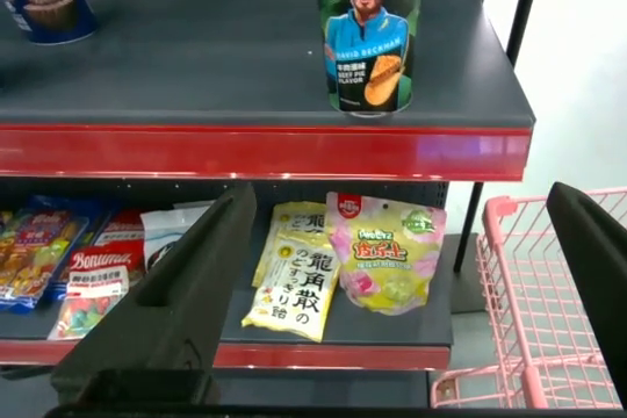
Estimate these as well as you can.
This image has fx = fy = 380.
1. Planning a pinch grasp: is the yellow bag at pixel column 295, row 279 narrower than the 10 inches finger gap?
Yep.
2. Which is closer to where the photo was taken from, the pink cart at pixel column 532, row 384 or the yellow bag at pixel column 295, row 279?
The pink cart.
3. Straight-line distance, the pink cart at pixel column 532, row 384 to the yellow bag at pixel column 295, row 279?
40.5 centimeters.
